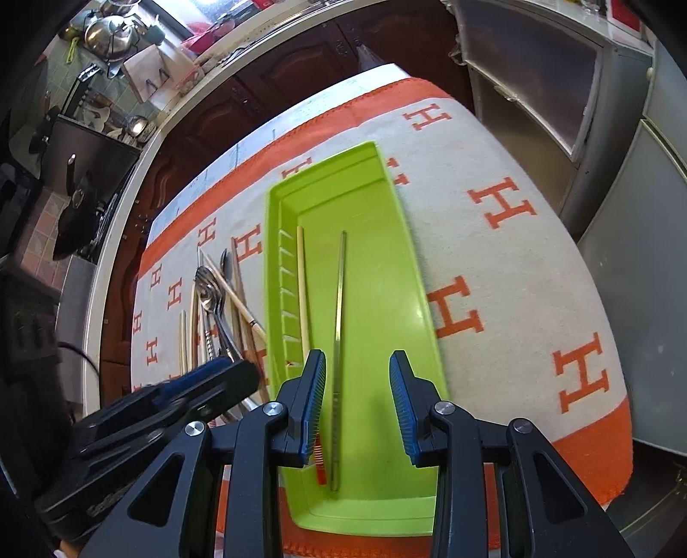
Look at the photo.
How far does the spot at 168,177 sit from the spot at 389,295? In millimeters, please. Estimated: 926 millimeters.
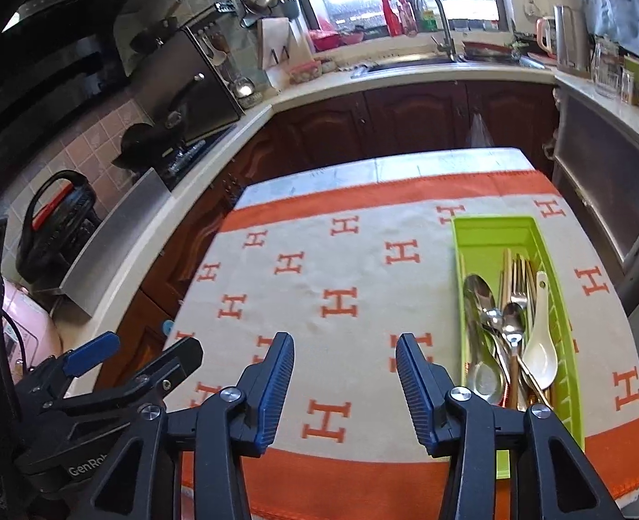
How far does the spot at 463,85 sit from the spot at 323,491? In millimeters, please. Estimated: 1086 millimeters.
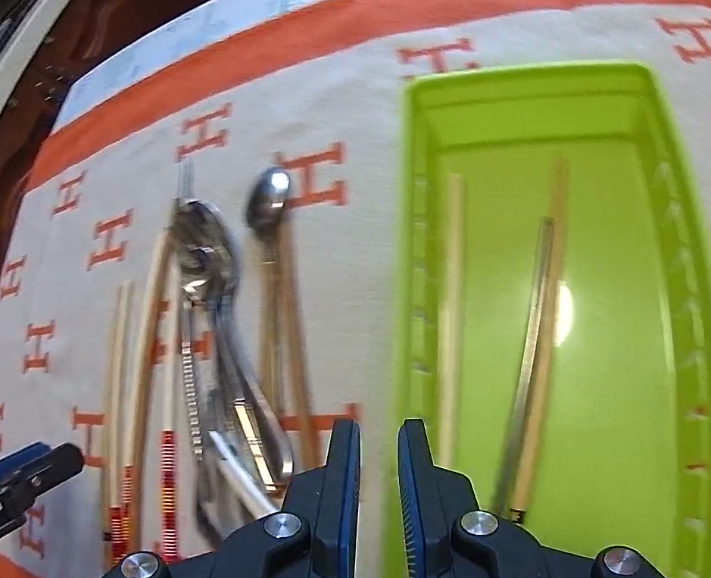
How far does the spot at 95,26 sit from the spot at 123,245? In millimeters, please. Estimated: 596 millimeters.
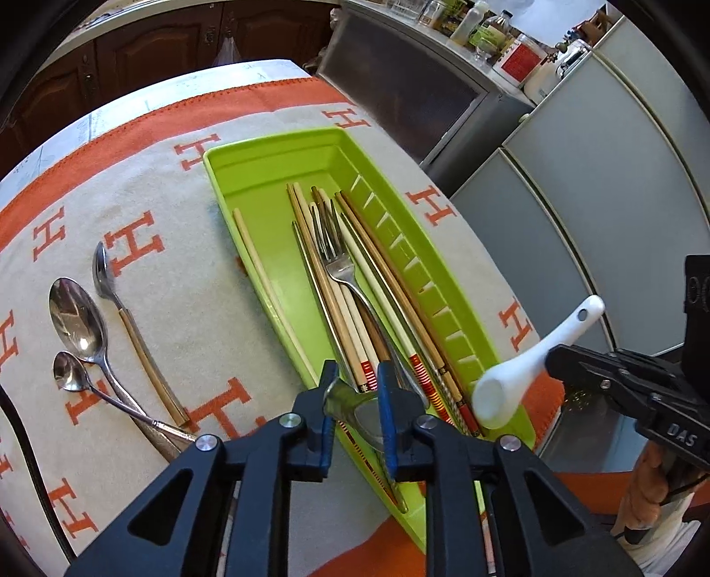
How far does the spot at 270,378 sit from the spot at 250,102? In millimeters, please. Estimated: 298 millimeters.
